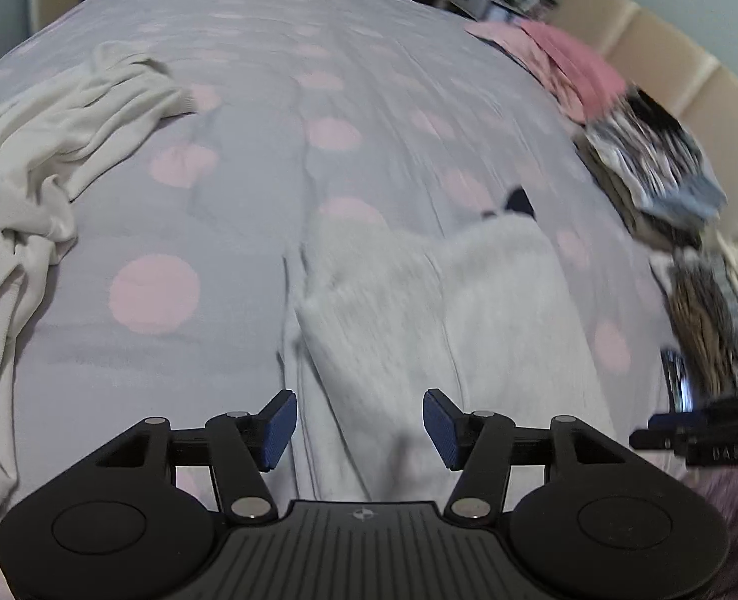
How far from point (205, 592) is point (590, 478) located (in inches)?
2.89

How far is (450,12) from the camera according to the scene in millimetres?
1254

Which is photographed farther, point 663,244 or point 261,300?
point 663,244

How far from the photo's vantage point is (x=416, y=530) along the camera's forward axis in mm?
55

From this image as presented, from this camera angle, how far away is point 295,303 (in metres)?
0.273

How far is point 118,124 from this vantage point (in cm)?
31.1

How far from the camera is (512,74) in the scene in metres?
0.907

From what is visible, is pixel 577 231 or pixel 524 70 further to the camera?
pixel 524 70

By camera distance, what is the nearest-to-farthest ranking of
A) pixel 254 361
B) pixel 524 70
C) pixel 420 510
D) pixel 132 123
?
1. pixel 420 510
2. pixel 254 361
3. pixel 132 123
4. pixel 524 70

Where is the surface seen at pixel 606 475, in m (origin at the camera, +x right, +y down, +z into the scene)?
(0.050, 0.036, 0.061)

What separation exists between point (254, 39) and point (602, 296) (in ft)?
2.361

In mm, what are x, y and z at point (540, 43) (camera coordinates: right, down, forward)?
(598, -892, 978)

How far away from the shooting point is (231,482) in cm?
6.7

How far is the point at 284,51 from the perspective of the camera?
548mm

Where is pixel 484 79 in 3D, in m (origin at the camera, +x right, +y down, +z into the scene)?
(0.279, -0.534, 0.766)

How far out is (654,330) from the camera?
44.7 centimetres

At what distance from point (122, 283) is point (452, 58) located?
902 millimetres

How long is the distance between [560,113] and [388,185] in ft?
2.548

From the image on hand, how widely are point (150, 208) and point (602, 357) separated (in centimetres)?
49.8

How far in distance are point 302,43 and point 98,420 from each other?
27.27 inches

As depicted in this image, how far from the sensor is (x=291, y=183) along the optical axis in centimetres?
35.9

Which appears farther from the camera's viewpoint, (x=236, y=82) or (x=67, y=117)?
(x=236, y=82)

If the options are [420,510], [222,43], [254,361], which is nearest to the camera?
[420,510]
